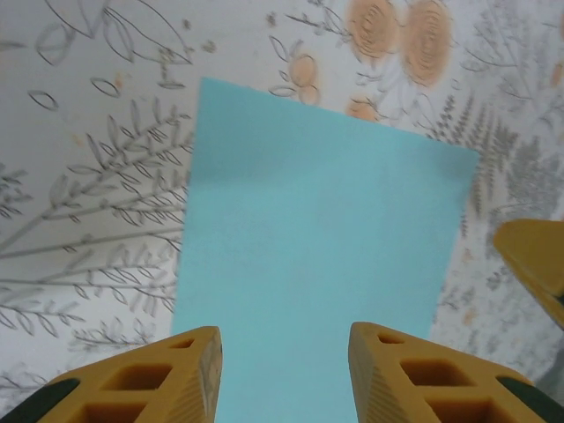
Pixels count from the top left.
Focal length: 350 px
Depth reading at the surface at <248, 310> (mm)?
Answer: In this image, the depth of the surface at <248, 310> is roughly 149 mm.
the surface at <483, 380> further from lens than the surface at <419, 88>
Answer: no
What distance is the surface at <264, 330> from the camera at (mm)?
Answer: From the lens, the surface at <264, 330> is about 157 mm away.
If you measured from the camera, would the surface at <367, 313> or the surface at <232, 292> be closer?
Answer: For the surface at <367, 313> versus the surface at <232, 292>, closer to the camera is the surface at <232, 292>.
